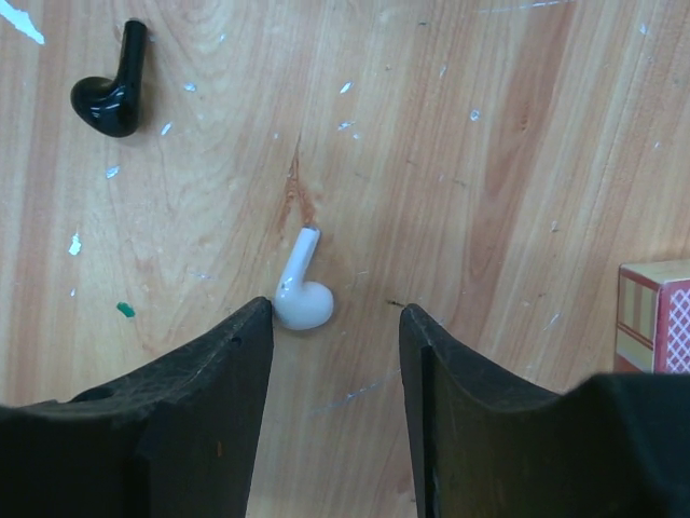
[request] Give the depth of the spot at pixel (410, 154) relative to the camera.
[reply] around 14.2 centimetres
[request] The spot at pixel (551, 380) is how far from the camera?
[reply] around 16.4 centimetres
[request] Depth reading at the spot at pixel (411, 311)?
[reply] around 13.6 centimetres
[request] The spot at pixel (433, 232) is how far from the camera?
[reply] around 14.9 centimetres
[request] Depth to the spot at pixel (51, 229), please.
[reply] around 14.2 centimetres
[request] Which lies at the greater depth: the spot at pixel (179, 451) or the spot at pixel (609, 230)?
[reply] the spot at pixel (609, 230)
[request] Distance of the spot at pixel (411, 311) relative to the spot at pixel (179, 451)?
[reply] around 7.8 centimetres
